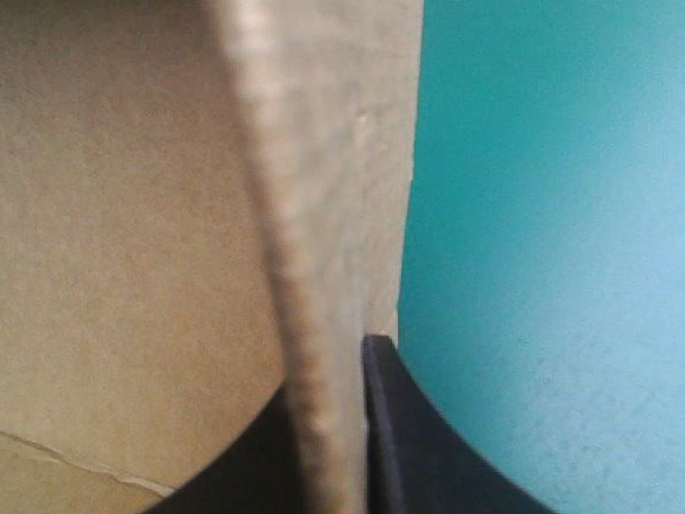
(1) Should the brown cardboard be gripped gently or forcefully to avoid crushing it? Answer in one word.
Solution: Gently
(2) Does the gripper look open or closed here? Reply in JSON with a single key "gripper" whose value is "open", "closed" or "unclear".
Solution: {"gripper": "unclear"}
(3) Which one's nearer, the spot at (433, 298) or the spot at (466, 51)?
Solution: spot at (433, 298)
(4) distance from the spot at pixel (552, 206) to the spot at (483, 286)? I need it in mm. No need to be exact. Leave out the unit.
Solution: 65
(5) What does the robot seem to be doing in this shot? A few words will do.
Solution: Possibly handling a cardboard box
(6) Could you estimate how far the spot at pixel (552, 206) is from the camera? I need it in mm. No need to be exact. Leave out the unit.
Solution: 342
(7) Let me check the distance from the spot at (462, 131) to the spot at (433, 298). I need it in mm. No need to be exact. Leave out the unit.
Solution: 118
